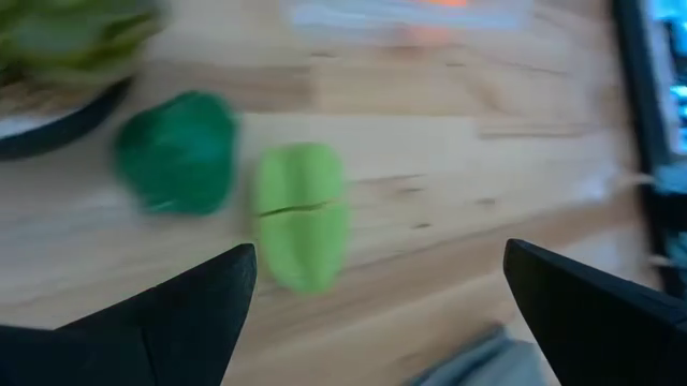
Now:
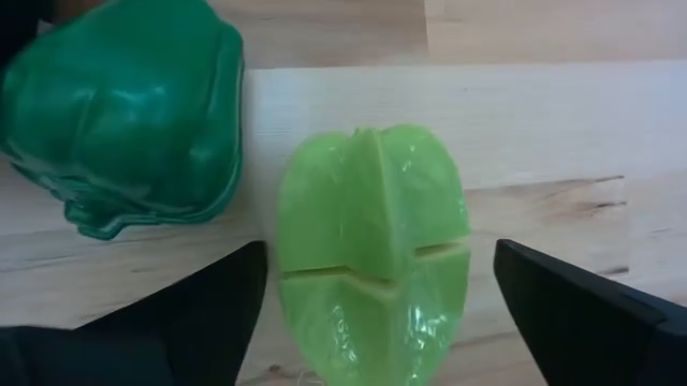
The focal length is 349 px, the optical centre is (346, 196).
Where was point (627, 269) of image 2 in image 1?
[429, 224]
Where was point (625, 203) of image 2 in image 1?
[425, 188]
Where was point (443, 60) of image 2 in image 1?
[324, 112]
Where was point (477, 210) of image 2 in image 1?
[348, 192]
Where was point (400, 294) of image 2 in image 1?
[317, 215]
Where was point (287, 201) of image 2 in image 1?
[258, 175]
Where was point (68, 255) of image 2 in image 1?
[107, 223]
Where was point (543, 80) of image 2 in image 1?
[375, 124]
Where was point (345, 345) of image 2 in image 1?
[290, 248]
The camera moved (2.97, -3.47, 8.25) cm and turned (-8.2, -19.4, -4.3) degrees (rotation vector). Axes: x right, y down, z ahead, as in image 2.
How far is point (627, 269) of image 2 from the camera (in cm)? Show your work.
In image 1: (429, 224)
Lens distortion: small
Without the rotation = (429, 224) rotated by (8.2, 19.4, 4.3) degrees = (569, 186)
Disparity in y = 186 - 269 = -83 px
Pixels from centre = 186 - 196 = -10 px
Depth = (focal length * move down - pixels from centre * move ahead) / disparity = (349 * (-3.47) - (-10) * 8.25) / (-83) = (-1211.03 - (-82.5)) / (-83) = -1128.53 / (-83) = 13.6 cm
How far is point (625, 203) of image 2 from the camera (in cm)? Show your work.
In image 1: (425, 188)
Lens distortion: small
Without the rotation = (425, 188) rotated by (8.2, 19.4, 4.3) degrees = (570, 144)
Disparity in y = 144 - 203 = -59 px
Pixels from centre = 144 - 196 = -52 px
Depth = (focal length * move down - pixels from centre * move ahead) / disparity = (349 * (-3.47) - (-52) * 8.25) / (-59) = (-1211.03 - (-429)) / (-59) = -782.03 / (-59) = 13.3 cm
